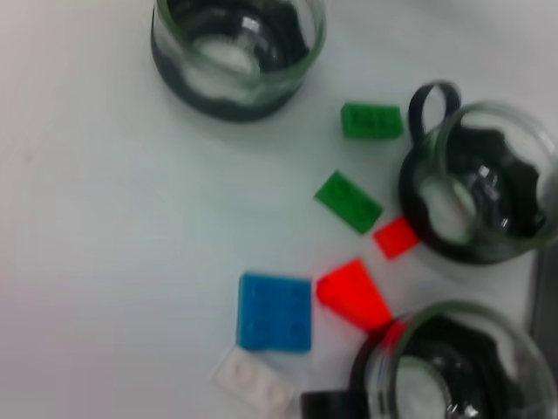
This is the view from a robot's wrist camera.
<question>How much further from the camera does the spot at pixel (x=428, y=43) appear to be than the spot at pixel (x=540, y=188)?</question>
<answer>6 centimeters.</answer>
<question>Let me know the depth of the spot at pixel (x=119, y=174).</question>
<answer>23 centimeters.</answer>
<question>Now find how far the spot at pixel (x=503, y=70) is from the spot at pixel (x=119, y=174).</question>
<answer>25 centimeters.</answer>
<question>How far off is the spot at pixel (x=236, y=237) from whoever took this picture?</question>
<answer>24 centimeters.</answer>
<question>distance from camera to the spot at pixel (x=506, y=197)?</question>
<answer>27 centimeters.</answer>
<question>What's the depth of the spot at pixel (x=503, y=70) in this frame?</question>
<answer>34 centimeters.</answer>
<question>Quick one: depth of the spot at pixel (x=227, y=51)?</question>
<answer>27 centimeters.</answer>
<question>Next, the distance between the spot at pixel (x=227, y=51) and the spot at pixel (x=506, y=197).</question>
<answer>16 centimeters.</answer>
